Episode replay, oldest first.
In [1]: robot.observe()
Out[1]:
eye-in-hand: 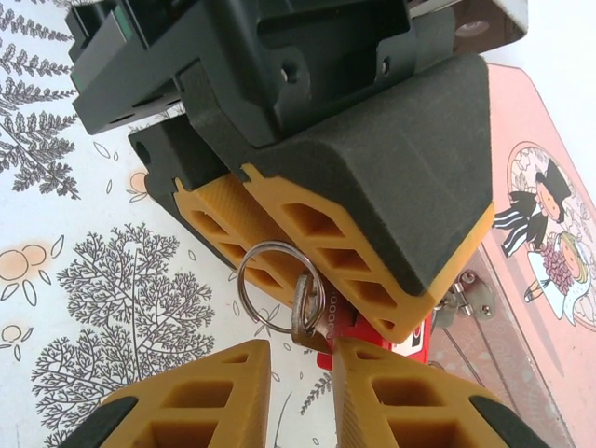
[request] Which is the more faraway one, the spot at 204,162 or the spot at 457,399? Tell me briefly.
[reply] The spot at 204,162 is farther.
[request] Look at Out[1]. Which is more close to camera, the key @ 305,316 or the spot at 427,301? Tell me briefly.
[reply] The spot at 427,301, it seems.
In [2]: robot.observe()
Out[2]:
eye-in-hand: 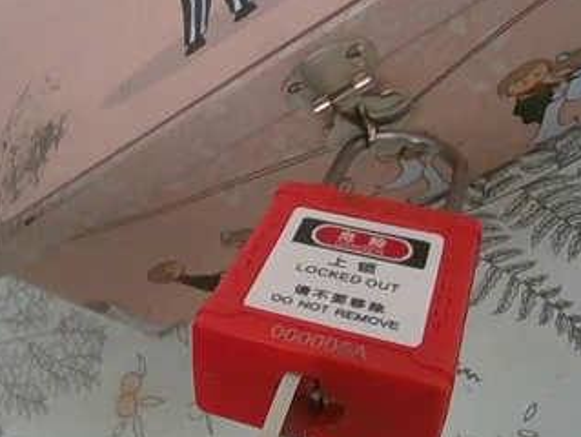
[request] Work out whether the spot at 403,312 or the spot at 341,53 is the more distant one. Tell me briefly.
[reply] That's the spot at 341,53.
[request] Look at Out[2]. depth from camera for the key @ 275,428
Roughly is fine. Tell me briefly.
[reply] The depth is 4 inches.
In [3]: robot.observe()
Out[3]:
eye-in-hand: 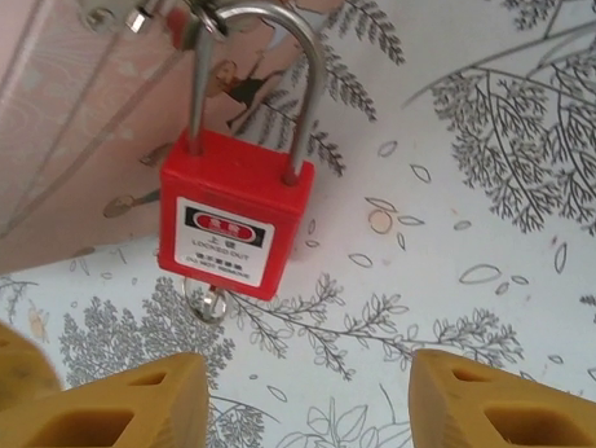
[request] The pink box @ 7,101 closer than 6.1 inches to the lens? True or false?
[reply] True
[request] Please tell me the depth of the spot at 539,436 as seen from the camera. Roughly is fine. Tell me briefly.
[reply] That's 3 inches.
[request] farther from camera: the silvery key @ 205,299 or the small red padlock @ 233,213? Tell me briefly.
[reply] The silvery key.
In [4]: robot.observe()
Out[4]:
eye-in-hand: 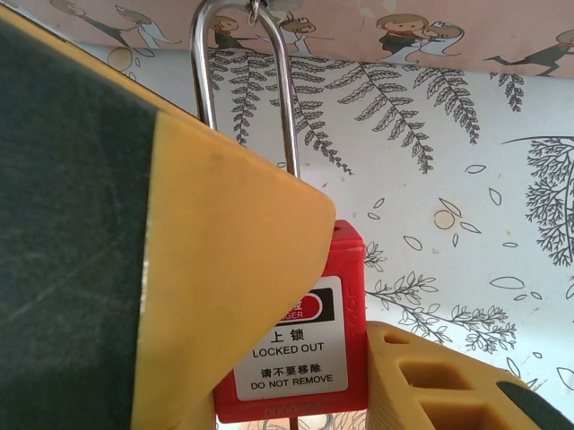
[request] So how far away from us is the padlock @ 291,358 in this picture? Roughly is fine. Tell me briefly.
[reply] The camera is 3 inches from the padlock @ 291,358.
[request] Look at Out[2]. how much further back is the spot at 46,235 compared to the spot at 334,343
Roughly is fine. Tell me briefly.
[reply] 4 inches.
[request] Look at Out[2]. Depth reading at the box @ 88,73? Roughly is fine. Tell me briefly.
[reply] Estimated at 8 inches.
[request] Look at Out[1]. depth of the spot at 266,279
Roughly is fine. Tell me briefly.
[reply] Looks like 4 inches.
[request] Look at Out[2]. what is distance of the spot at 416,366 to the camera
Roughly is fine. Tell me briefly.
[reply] Estimated at 4 inches.
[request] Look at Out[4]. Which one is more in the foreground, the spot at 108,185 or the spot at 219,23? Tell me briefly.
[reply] The spot at 108,185.
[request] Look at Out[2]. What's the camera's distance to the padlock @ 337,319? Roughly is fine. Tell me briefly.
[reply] Close to 4 inches.
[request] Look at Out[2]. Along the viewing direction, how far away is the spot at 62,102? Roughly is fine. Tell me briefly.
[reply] The spot at 62,102 sits about 8 inches away.
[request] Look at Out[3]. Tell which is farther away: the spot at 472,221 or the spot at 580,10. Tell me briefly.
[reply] The spot at 472,221 is further away.
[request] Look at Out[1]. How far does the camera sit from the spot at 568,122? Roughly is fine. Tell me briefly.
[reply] That's 18 inches.
